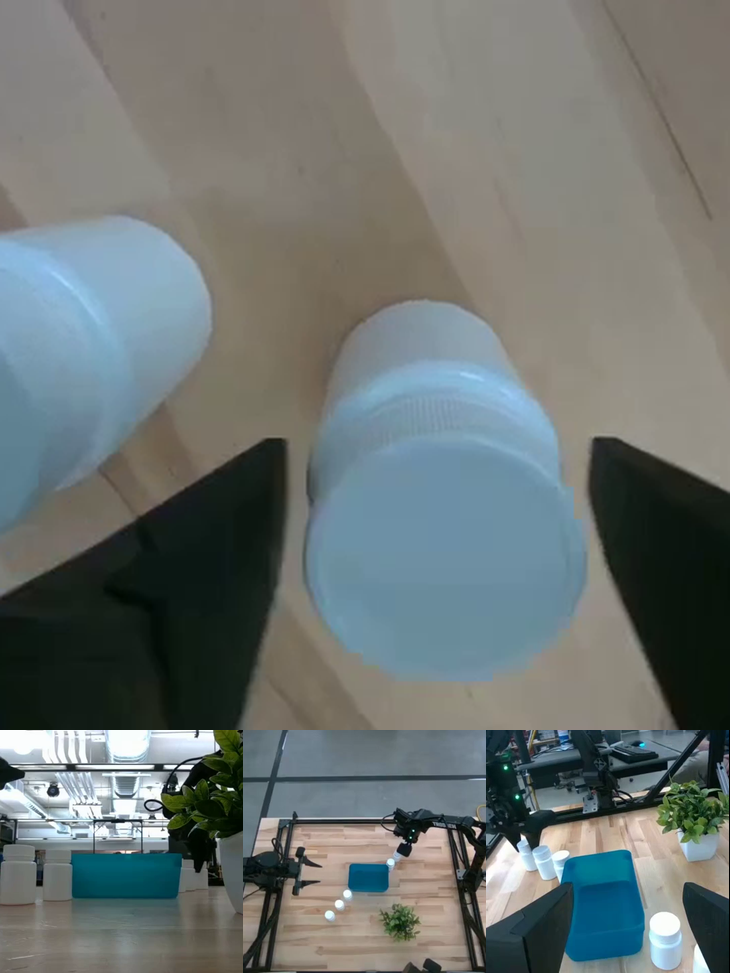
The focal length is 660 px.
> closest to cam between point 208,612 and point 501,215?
point 208,612
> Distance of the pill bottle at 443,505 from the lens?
~0.077 m
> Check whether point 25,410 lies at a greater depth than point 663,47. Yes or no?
no
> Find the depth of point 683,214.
~0.140 m
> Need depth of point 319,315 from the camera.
~0.149 m
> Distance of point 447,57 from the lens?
~0.133 m
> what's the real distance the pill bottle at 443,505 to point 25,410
~0.050 m
